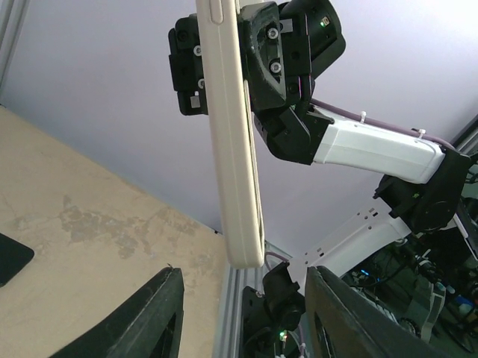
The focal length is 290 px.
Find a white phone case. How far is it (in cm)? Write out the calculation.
Position in the image: (226, 86)
Endpoints: (211, 135), (251, 130)
Size in the image = √((251 − 211)² + (135 − 130)²) = 40 px
Physical size ≈ 1.3 cm
Depth = focal length × physical size ÷ size in the image = 290 × 1.3 ÷ 40 = 9.4 cm
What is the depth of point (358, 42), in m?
0.631
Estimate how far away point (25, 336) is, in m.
0.340
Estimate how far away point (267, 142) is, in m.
0.313
